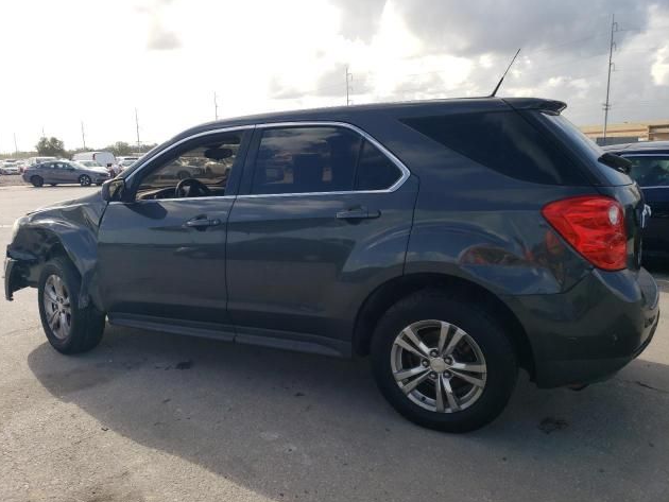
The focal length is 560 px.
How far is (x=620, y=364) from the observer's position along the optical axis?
289cm

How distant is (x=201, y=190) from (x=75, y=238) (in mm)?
1101

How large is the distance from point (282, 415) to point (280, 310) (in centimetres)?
65

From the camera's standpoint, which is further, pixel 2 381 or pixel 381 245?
pixel 2 381

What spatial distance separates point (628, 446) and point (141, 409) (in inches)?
114

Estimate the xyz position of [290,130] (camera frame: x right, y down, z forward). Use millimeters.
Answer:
(-286, -784, 3651)

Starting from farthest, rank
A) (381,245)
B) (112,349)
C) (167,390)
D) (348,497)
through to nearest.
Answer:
1. (112,349)
2. (167,390)
3. (381,245)
4. (348,497)

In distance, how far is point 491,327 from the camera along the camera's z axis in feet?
9.78

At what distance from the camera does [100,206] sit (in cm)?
433

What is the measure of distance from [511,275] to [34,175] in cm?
3347

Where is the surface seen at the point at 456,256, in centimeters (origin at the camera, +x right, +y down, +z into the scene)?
(65, 3, 299)

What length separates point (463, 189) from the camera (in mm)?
3045

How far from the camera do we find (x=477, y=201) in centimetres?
299

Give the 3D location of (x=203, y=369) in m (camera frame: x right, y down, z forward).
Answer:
(-0.99, 0.90, 4.26)

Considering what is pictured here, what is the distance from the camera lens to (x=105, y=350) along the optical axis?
4745mm

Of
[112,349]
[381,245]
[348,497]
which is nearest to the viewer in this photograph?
[348,497]

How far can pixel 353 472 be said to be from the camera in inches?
112

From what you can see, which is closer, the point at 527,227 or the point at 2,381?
the point at 527,227

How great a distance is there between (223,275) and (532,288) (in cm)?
194

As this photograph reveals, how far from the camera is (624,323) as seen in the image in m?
2.82

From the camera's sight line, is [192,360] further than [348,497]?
Yes

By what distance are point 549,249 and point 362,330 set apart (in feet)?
3.92

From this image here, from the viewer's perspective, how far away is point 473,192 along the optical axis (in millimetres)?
3016
